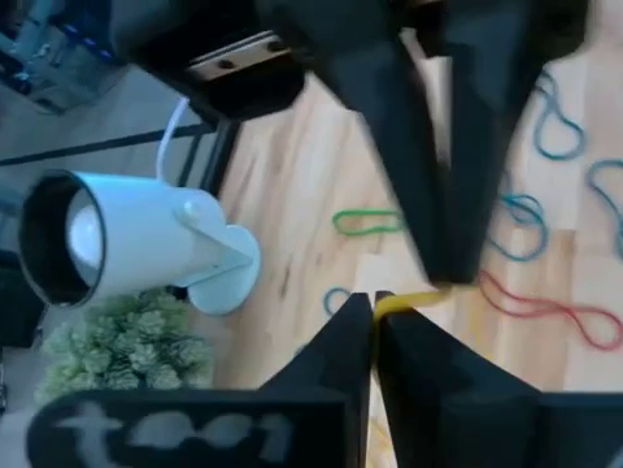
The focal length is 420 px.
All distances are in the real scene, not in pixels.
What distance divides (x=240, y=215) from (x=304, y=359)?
0.449m

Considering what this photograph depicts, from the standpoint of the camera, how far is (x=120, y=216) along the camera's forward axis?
325 millimetres

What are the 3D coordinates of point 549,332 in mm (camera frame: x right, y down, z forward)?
(164, 67, 277)

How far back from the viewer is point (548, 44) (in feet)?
0.348

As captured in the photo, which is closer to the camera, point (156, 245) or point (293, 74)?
point (293, 74)

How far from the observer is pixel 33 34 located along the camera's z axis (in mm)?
2880

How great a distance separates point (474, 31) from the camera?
0.281 ft

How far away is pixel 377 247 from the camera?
38.2 cm

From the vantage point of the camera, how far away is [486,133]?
85 mm

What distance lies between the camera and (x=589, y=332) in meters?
0.263

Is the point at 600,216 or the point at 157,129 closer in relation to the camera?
the point at 600,216

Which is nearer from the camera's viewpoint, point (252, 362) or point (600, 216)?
point (600, 216)

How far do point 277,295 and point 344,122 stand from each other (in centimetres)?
20.1

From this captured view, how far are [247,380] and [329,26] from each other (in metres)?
0.375

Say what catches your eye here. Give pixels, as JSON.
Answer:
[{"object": "yellow rubber band", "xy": [412, 302]}]

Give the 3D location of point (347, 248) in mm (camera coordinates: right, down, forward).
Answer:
(34, 14, 401)

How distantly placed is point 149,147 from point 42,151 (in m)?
1.585

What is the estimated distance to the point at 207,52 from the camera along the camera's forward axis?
0.139m
